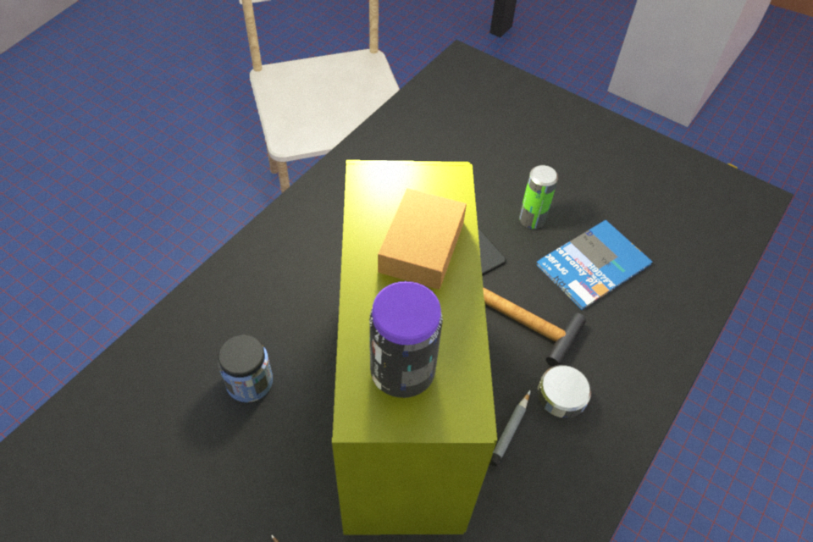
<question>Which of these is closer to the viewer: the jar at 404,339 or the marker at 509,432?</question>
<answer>The jar</answer>
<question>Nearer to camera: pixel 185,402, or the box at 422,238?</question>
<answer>The box at 422,238</answer>
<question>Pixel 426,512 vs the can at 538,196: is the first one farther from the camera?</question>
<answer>No</answer>
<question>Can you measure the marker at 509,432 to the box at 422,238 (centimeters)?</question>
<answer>41.7 centimeters</answer>
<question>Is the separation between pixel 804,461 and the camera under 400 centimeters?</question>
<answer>Yes</answer>
